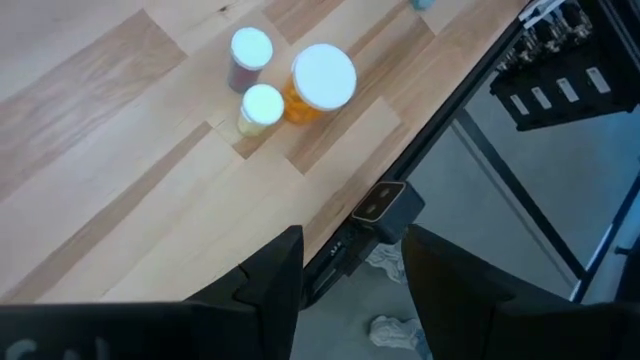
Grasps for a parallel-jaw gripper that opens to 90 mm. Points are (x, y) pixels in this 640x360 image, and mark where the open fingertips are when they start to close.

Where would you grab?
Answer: [[279, 57], [340, 122]]

